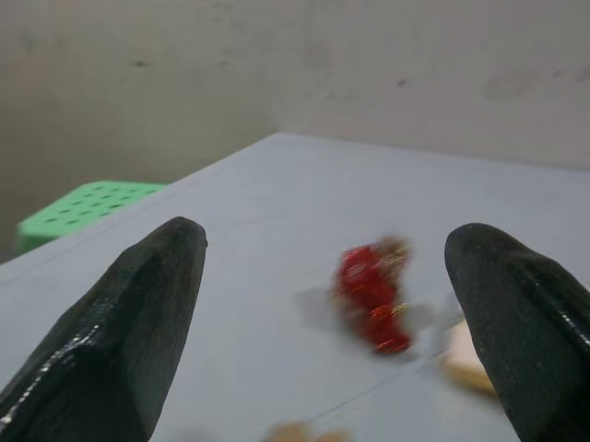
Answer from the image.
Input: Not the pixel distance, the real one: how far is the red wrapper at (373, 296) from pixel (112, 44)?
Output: Close to 88.4 cm.
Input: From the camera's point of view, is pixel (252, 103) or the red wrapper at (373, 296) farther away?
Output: Pixel (252, 103) is more distant.
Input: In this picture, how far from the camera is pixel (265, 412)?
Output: Its depth is about 19.6 cm.
